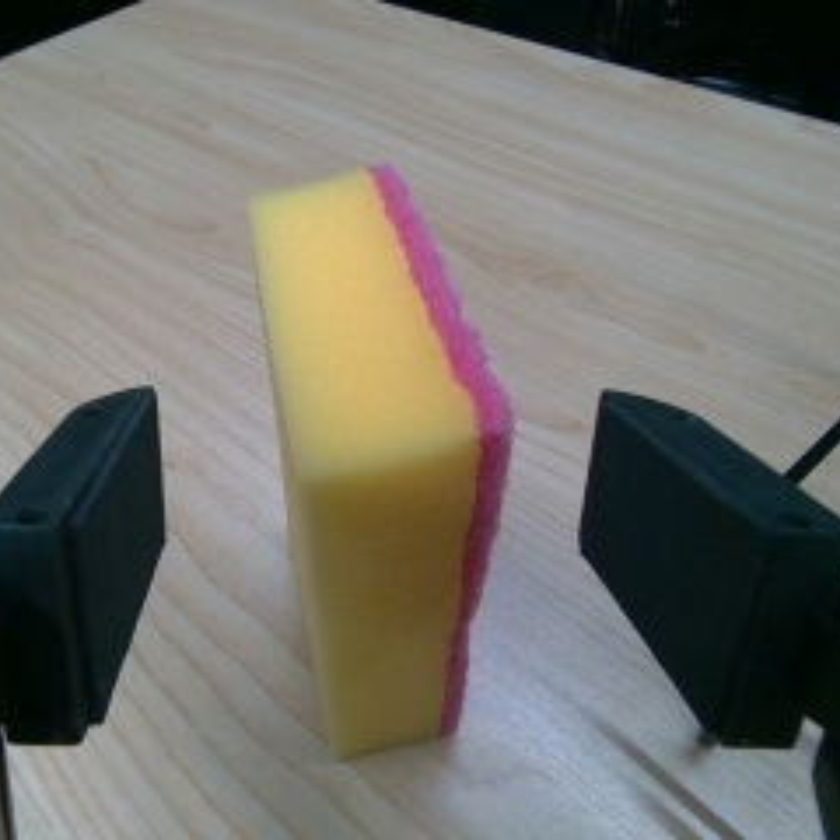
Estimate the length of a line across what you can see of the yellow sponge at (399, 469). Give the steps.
Actual span ≈ 12.2 cm
Edges: (363, 169), (432, 735)
Apparent span = √((432 - 363)² + (735 - 169)²) = 570 px
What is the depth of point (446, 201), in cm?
32.5
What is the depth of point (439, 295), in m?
0.116
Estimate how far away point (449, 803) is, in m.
0.167
